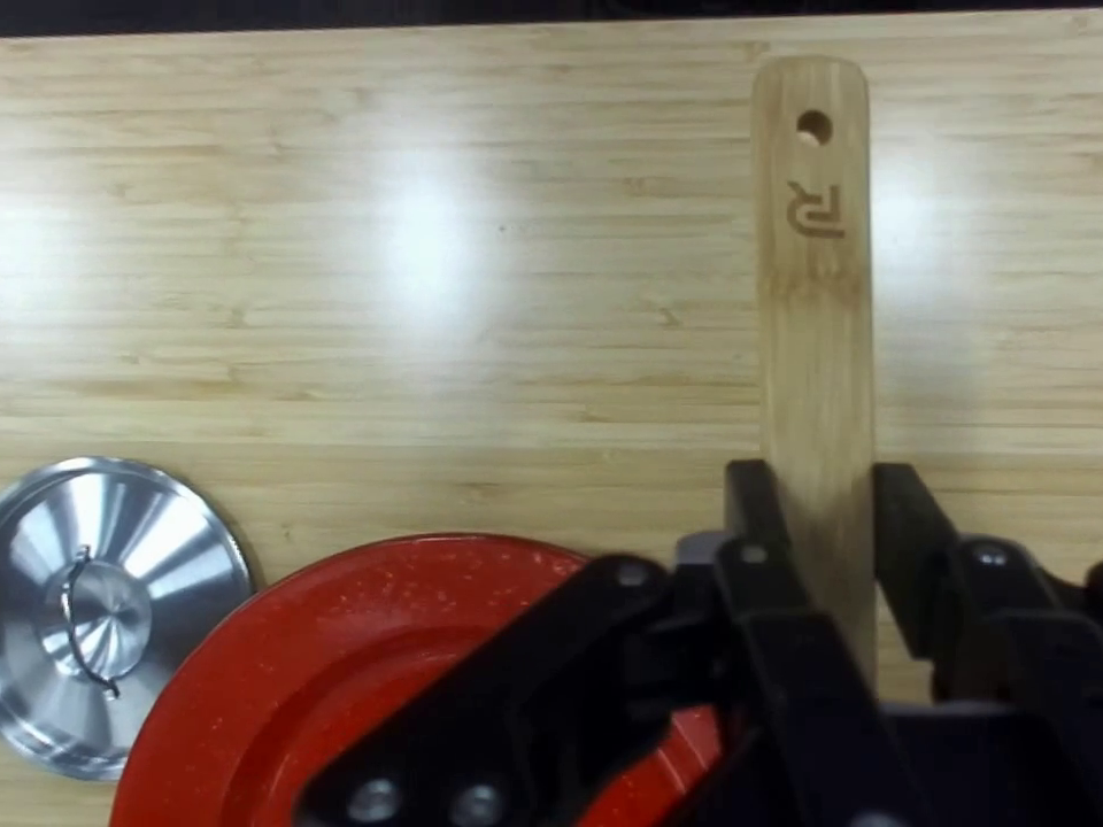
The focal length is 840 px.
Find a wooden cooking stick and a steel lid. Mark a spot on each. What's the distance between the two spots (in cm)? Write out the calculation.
Wooden cooking stick: at (811, 101), depth: about 15.5 cm
Steel lid: at (97, 584), depth: about 31.2 cm
Difference in the image plane: about 26.8 cm
Depth difference = 31.2 - 15.5 = 15.7 cm
Distance = sqrt(difference in the image plane^2 + depth difference^2) = sqrt(26.8^2 + 15.7^2) = 31.1 cm
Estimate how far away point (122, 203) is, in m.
0.32
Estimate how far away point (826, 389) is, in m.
0.16
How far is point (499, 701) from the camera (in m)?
0.09
